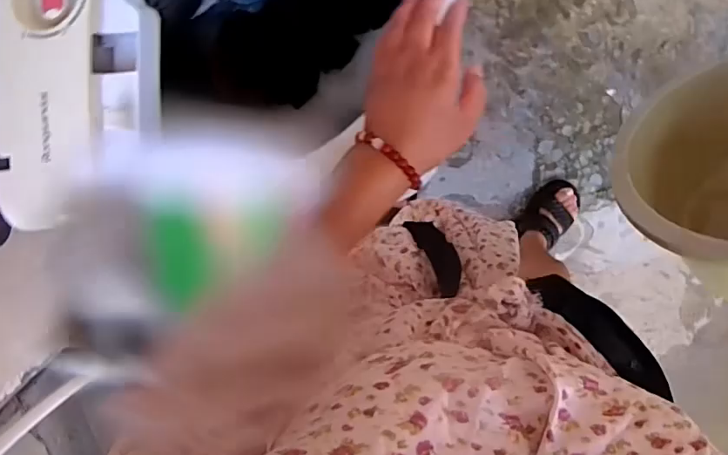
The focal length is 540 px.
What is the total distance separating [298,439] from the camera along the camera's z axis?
0.234 meters

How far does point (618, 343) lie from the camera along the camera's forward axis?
47.5 centimetres

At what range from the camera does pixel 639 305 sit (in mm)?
1437

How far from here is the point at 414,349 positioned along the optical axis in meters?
0.289

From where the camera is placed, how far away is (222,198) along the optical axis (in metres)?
0.429

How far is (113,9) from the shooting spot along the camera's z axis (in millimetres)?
444

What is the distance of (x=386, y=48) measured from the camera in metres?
0.405

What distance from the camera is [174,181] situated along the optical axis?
18.30 inches

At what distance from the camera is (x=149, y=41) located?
1.580ft
